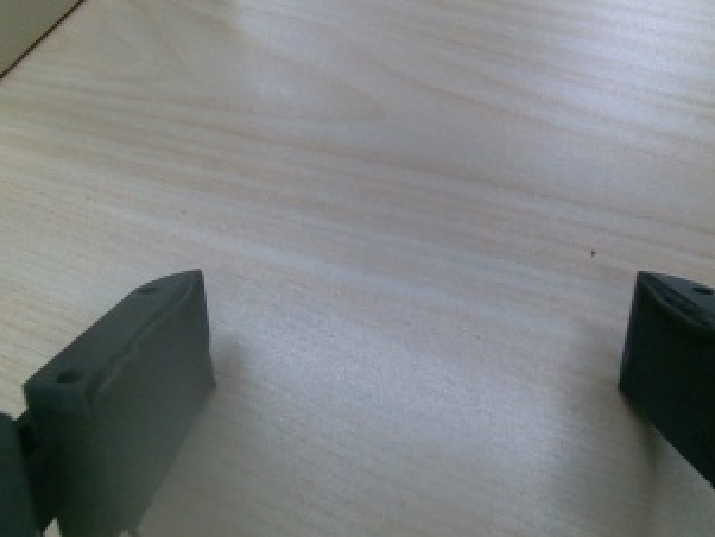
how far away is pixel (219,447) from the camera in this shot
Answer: approx. 9.8 cm
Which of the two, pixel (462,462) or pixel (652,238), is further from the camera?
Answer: pixel (652,238)
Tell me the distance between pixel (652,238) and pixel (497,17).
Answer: approx. 8.4 cm
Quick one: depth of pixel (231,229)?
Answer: approx. 12.1 cm
